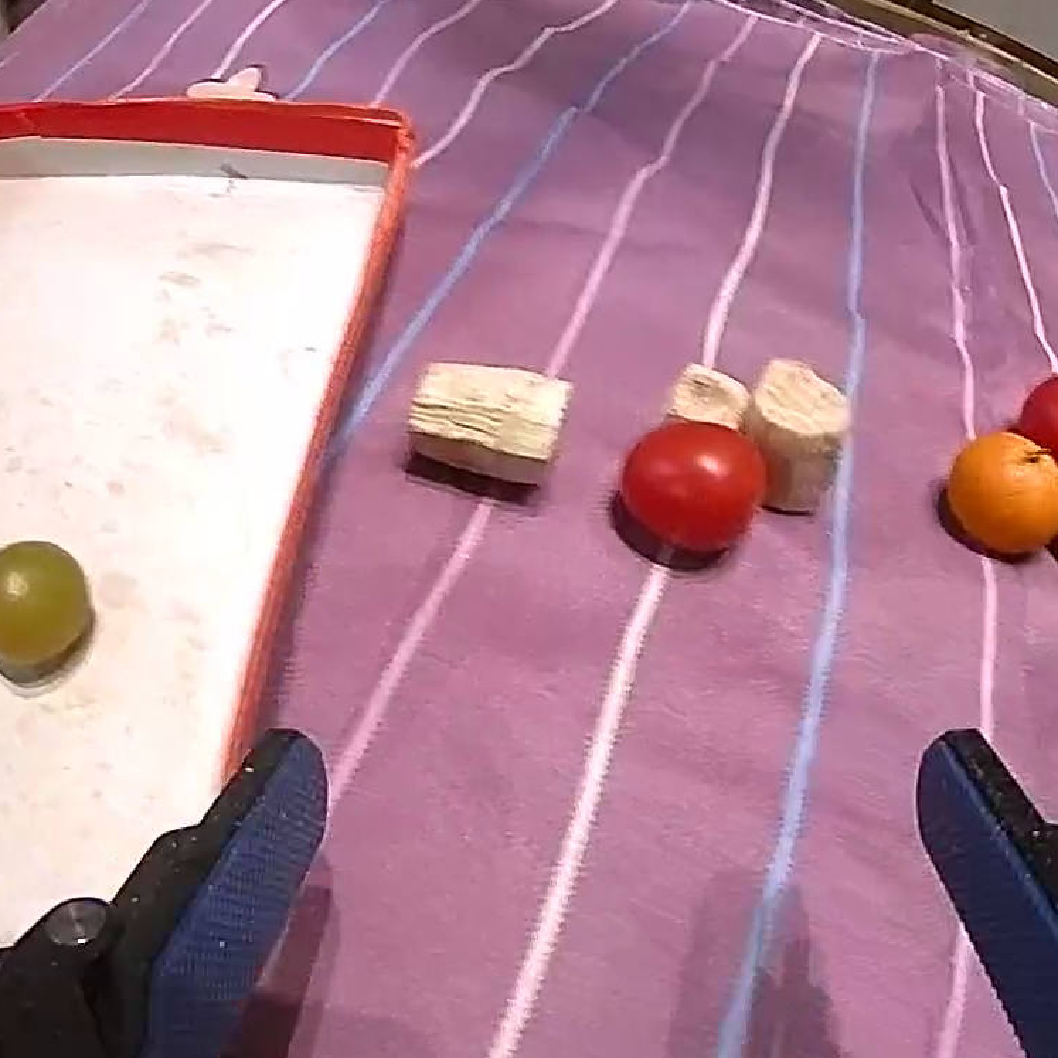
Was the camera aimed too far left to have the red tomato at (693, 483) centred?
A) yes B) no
A
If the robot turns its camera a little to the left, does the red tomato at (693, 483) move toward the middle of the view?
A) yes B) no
B
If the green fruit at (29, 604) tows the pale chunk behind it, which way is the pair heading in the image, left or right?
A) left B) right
A
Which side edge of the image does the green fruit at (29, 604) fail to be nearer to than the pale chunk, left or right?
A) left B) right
B
